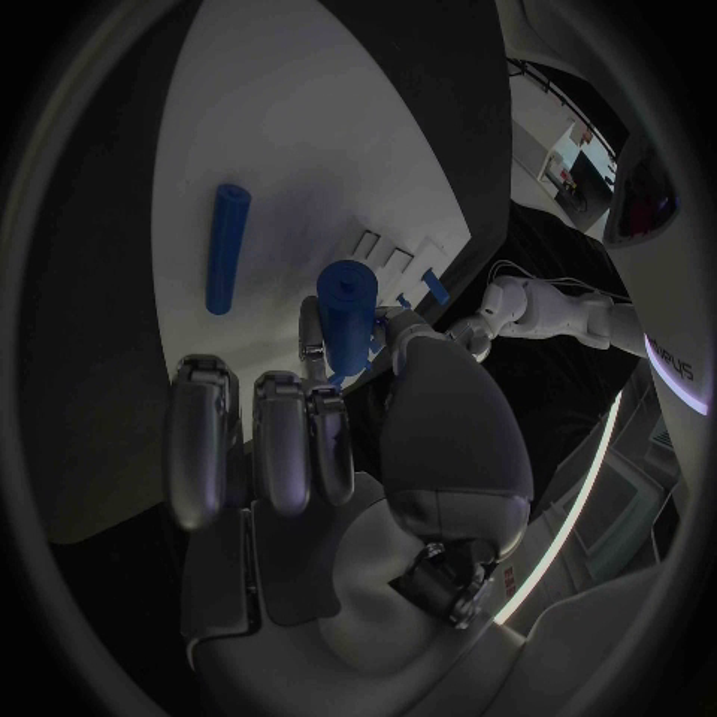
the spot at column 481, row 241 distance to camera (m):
0.359
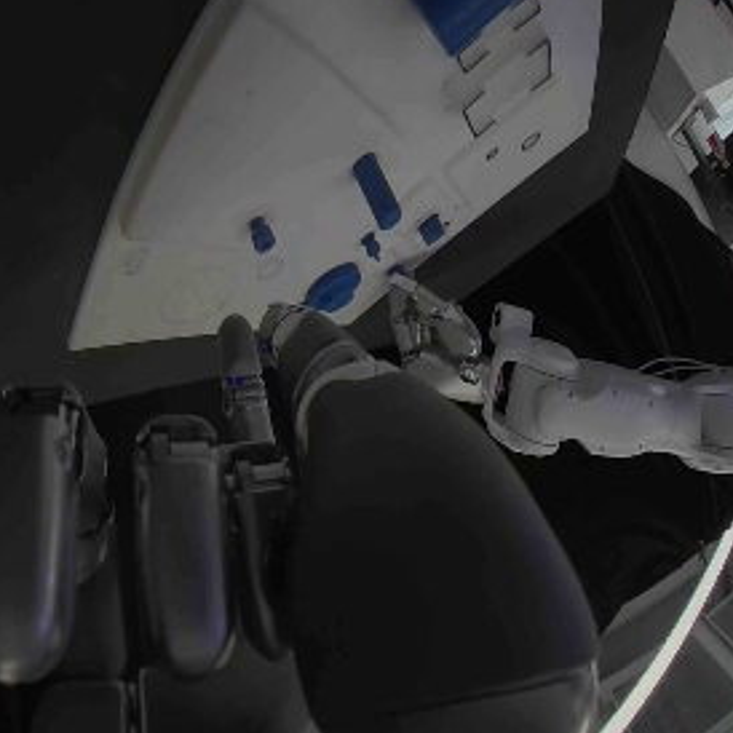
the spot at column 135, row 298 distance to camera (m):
0.199
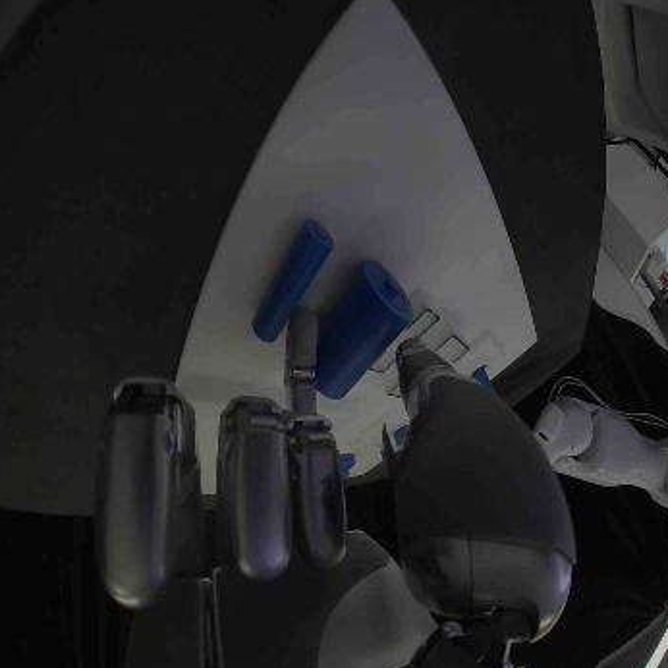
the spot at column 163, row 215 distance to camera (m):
0.088
